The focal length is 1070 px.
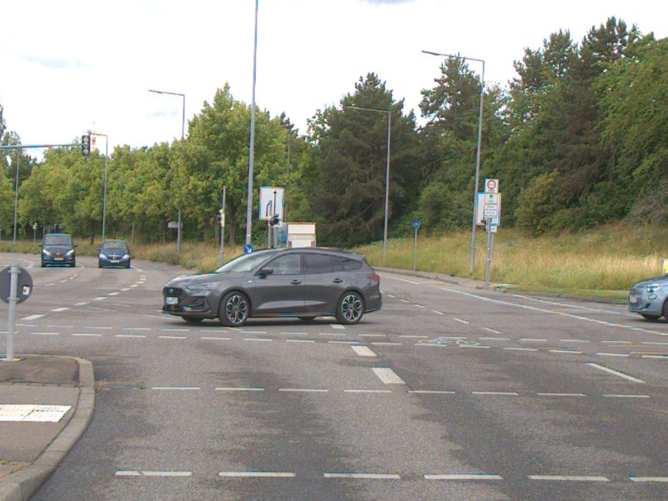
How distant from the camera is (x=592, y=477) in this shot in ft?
24.0

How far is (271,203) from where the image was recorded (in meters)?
54.5

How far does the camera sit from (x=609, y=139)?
7120 cm

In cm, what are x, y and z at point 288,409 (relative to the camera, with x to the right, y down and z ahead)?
(-42, 141, 996)

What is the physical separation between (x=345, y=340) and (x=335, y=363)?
12.6ft

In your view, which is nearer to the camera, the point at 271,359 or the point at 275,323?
the point at 271,359

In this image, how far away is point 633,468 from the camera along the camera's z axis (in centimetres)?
755

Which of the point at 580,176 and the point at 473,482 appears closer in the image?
the point at 473,482

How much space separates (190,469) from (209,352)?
762cm

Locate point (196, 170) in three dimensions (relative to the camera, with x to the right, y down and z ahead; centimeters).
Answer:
(-802, -447, 6232)

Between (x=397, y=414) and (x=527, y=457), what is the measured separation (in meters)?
2.00

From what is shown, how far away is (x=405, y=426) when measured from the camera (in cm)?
920

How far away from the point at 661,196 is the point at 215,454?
61800 millimetres

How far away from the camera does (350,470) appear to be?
7.39 metres

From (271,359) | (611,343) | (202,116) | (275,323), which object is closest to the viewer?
(271,359)

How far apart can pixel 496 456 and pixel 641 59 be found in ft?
207

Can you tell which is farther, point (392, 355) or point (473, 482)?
point (392, 355)

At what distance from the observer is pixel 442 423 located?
366 inches

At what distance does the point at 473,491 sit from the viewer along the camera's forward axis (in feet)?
22.3

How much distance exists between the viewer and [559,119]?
71.8 m

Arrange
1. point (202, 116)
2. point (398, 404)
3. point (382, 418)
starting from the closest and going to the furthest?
point (382, 418), point (398, 404), point (202, 116)

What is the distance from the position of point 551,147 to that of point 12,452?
7263 centimetres

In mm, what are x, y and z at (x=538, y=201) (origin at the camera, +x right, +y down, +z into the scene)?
(13859, -3167, 72985)
